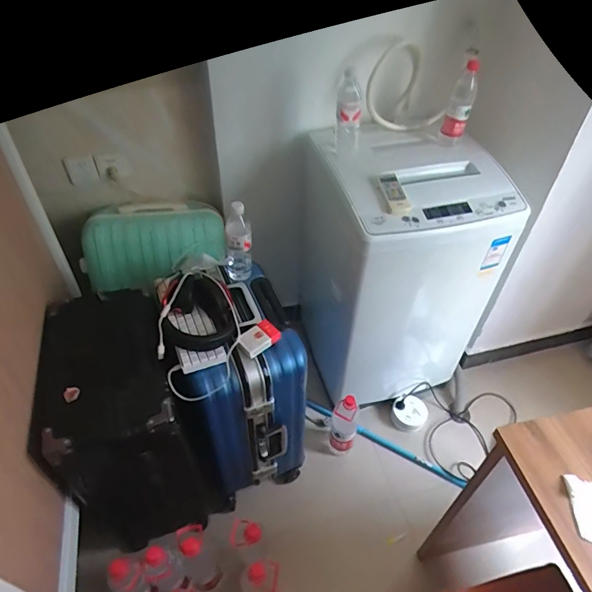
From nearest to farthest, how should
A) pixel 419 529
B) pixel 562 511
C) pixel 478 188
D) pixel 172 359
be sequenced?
pixel 562 511 < pixel 172 359 < pixel 478 188 < pixel 419 529

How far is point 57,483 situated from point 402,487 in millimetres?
1043

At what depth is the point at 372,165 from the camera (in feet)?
4.259

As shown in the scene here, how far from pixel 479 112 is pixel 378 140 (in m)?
0.292

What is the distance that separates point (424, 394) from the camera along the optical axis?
69.70 inches

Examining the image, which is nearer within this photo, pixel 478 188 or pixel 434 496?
pixel 478 188

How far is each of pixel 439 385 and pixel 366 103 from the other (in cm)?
110.6

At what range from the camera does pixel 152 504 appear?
1.174 metres

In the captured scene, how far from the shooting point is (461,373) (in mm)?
1789

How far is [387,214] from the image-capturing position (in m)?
1.149

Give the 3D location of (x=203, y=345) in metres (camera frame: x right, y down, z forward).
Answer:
(-0.217, 0.115, 1.036)

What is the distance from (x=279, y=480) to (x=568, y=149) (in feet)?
4.377

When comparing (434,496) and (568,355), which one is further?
(568,355)

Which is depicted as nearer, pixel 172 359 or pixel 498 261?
pixel 172 359

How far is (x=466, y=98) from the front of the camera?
119.4cm

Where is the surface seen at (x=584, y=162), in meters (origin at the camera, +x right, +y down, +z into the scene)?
(0.786, -0.364, 1.205)

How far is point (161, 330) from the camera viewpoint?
1.032 meters

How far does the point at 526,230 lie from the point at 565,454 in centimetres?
77.3

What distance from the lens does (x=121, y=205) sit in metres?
1.614

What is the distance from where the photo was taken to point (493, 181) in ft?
3.964

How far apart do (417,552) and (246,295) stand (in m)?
0.955

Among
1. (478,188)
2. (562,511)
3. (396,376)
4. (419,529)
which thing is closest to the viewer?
(562,511)

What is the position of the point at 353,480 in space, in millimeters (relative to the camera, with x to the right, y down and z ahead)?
(198, 640, 1532)
